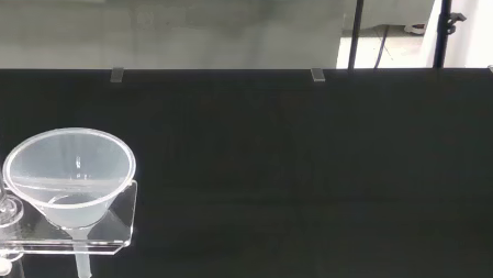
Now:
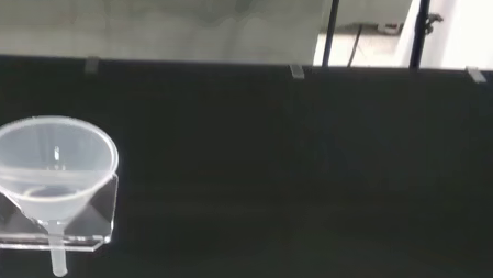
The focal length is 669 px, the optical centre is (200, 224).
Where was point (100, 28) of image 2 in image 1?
[125, 40]
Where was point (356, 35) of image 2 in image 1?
[382, 36]
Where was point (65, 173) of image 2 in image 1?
[87, 181]
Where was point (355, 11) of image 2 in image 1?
[380, 13]
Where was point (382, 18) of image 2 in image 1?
[406, 19]
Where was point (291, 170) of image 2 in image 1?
[312, 174]
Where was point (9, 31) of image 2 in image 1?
[38, 46]
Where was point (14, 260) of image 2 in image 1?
[43, 265]
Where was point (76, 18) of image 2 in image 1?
[102, 31]
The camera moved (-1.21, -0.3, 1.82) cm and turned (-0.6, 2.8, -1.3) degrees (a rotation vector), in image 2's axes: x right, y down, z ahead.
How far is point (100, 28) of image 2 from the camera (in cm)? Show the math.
Same point in image 1: (125, 40)
Lens distortion: small
Without the rotation = (125, 40) rotated by (0.6, -2.8, 1.3) degrees = (96, 29)
Shift in x = 96 - 100 = -4 px, too small to triangulate
Depth ≈ 133.5 cm
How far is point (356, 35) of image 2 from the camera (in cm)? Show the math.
Same point in image 1: (382, 36)
Lens distortion: small
Without the rotation = (382, 36) rotated by (0.6, -2.8, 1.3) degrees = (352, 35)
Shift in x = 352 - 356 = -4 px, too small to triangulate
Depth ≈ 244.9 cm
